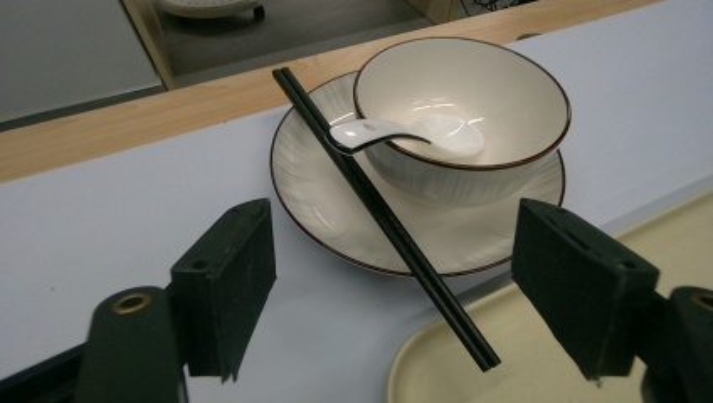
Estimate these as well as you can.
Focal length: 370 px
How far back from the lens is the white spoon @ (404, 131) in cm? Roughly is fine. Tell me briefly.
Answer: I'd estimate 18 cm.
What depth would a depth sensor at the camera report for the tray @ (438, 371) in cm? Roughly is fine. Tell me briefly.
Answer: 18 cm from the camera.
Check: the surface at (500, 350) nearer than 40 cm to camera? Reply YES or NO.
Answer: YES.
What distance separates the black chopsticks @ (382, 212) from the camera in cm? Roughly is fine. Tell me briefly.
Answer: About 18 cm.
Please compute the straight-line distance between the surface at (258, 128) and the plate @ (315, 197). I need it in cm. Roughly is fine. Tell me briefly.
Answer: I get 9 cm.
